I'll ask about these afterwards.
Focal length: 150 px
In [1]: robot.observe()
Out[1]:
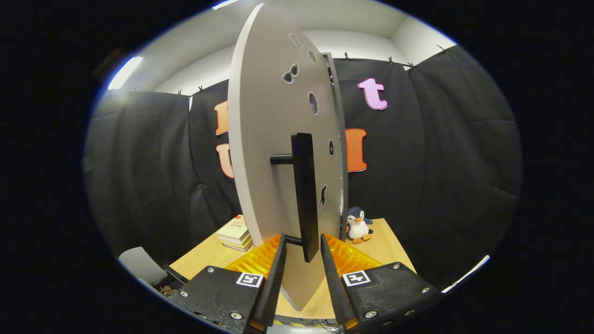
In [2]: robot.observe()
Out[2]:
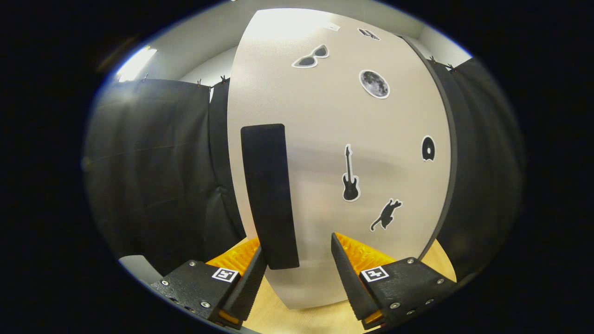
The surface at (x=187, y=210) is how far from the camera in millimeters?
738 mm

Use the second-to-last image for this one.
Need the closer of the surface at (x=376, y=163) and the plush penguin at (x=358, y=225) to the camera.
The plush penguin at (x=358, y=225)

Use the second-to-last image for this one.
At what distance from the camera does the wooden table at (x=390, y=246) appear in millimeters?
523 mm

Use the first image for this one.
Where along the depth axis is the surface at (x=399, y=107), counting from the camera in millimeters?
736 mm

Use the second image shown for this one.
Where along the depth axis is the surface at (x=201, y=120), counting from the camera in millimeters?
878 mm

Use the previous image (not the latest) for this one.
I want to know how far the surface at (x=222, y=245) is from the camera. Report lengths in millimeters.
654 mm

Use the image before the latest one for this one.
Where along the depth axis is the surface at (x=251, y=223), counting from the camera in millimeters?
125 mm

